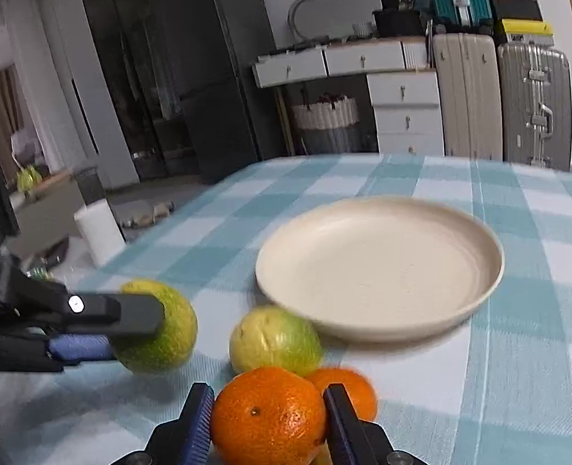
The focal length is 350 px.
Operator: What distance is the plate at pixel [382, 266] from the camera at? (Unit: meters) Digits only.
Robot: 0.28
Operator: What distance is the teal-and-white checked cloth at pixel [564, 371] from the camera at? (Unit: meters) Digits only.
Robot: 0.15
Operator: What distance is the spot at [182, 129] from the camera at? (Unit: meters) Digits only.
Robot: 2.40
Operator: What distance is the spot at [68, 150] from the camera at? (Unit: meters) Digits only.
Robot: 2.82
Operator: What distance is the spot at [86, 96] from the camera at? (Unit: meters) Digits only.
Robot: 2.60
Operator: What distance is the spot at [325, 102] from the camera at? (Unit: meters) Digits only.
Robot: 1.84
